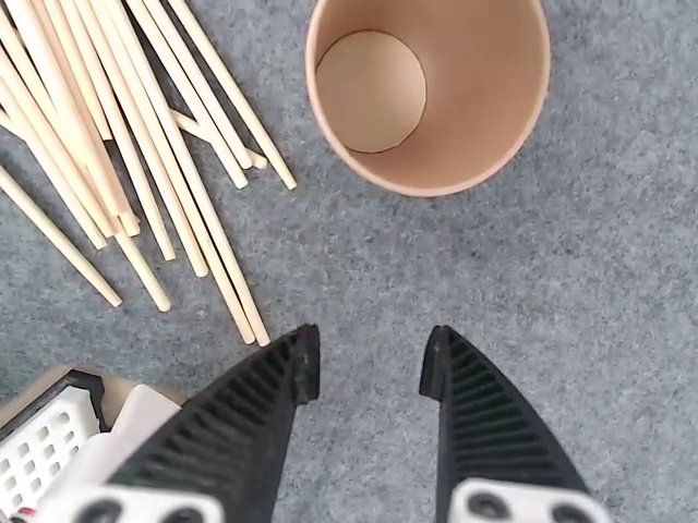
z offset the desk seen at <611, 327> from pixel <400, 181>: 132 mm
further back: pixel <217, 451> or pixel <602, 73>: pixel <602, 73>
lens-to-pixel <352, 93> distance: 227 mm
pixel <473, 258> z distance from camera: 258 mm
